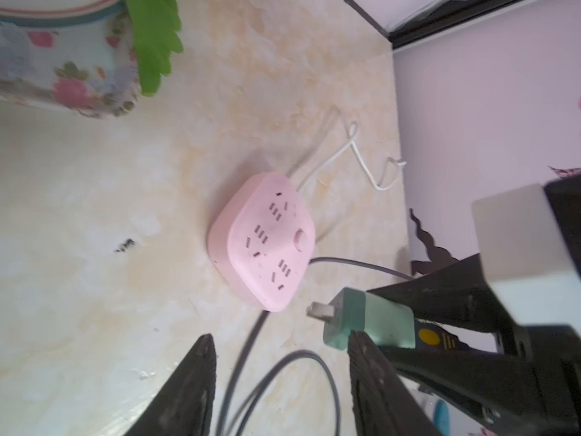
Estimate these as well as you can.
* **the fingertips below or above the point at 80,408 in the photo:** above
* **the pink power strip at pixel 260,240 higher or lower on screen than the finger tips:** higher
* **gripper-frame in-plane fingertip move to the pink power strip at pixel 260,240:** left: 0.6in, down: 2.0in
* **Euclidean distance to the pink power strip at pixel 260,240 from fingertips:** 5.5in
